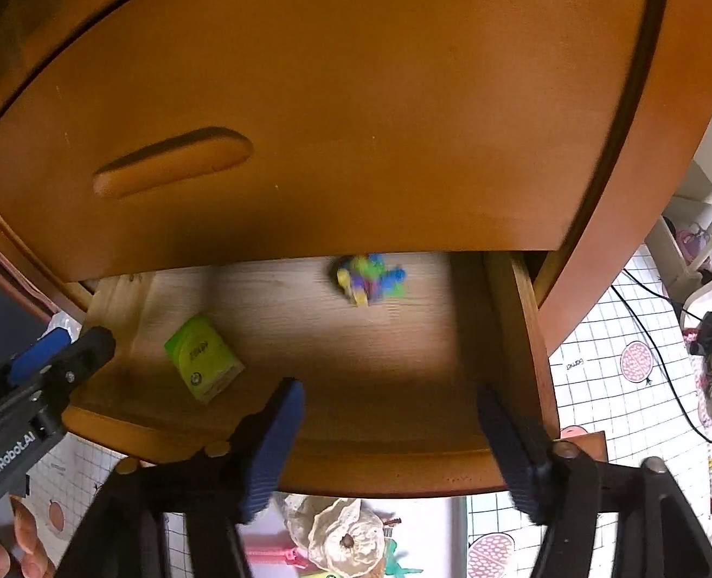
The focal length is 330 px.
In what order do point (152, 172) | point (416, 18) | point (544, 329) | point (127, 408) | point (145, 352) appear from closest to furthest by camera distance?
point (416, 18)
point (152, 172)
point (544, 329)
point (127, 408)
point (145, 352)

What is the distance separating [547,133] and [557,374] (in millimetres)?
377

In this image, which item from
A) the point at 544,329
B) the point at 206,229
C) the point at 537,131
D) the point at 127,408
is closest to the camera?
the point at 537,131

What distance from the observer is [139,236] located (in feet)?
0.54

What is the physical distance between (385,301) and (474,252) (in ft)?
0.30

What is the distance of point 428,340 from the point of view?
24.7 centimetres

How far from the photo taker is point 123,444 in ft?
0.45

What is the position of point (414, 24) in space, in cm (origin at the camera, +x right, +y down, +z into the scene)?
(1.5, -7.7, 7.4)

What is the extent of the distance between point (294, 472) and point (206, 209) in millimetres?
124

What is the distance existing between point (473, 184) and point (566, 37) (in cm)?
7.2

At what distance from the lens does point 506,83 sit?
3.39 inches

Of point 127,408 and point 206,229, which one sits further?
point 127,408

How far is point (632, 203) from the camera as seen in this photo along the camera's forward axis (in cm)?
11.0

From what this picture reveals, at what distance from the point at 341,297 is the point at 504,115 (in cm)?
20.4

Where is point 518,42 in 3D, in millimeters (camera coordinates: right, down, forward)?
(47, -77, 73)

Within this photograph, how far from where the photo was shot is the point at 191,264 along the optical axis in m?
0.18

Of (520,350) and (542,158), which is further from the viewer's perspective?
(520,350)

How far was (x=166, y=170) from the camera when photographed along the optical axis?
12.5 cm

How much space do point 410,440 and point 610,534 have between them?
0.35 m

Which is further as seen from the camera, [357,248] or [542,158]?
[357,248]

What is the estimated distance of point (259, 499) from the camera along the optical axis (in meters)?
0.07

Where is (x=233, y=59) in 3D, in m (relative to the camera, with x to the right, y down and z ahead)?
(-0.042, -0.074, 0.085)

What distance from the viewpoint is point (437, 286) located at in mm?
270
